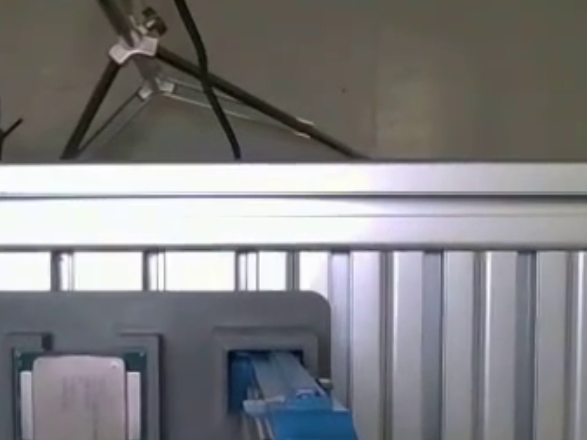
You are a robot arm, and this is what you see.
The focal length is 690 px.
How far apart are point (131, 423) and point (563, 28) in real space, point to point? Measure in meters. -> 1.110 meters
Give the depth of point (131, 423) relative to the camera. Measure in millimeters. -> 270 millimeters
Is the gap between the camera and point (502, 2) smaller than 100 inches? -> yep
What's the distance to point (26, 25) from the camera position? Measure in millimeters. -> 1082 millimeters
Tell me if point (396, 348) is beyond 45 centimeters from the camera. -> nope
